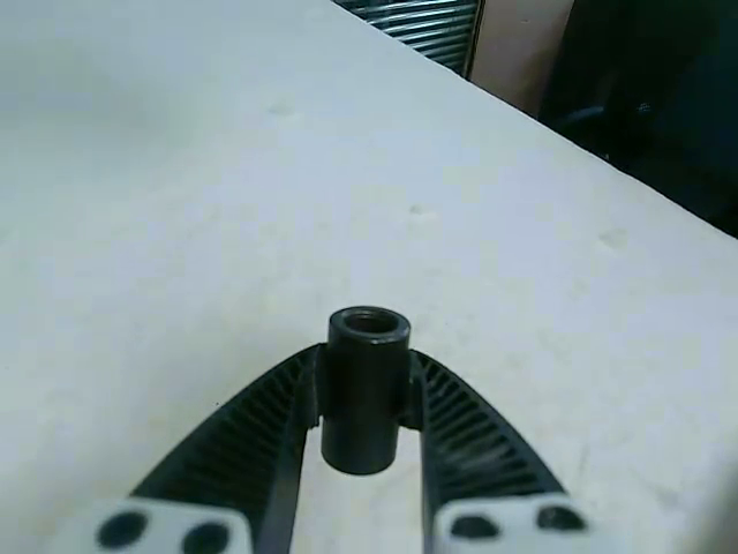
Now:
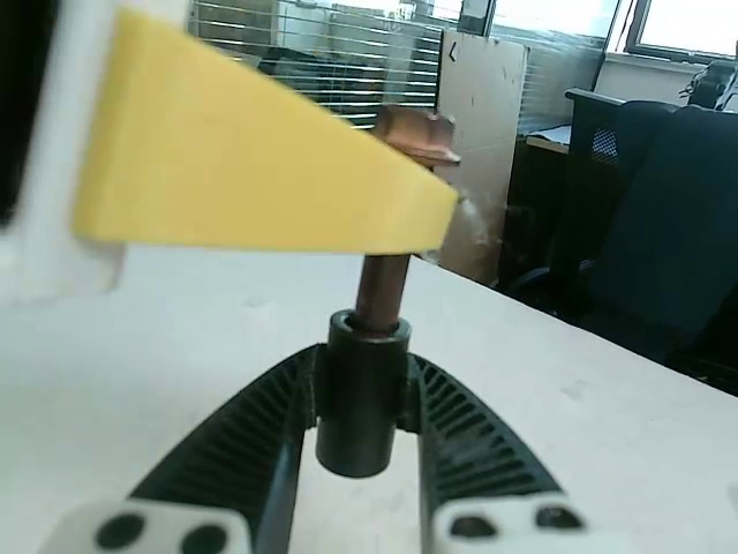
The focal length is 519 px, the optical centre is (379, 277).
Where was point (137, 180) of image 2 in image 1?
out of view
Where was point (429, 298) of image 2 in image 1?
[467, 128]
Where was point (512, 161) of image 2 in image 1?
out of view
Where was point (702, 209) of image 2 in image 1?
out of view
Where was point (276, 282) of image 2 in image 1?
[299, 95]
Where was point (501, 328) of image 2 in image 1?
[541, 167]
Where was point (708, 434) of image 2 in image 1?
out of view
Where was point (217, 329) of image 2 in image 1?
[234, 142]
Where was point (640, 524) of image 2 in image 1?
[655, 377]
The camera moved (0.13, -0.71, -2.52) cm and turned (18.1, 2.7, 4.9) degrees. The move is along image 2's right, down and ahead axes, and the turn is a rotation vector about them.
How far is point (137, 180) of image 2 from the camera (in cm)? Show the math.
Same point in image 1: out of view, so can't triangulate
Depth ≈ 5.5 cm
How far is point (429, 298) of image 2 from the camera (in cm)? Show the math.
Same point in image 1: (467, 128)
Lens distortion: small
Without the rotation = (467, 128) rotated by (-18.1, -2.7, -4.9) degrees = (433, 291)
Shift in y = 291 - 298 = -7 px, too small to triangulate
Depth ≈ 48.9 cm
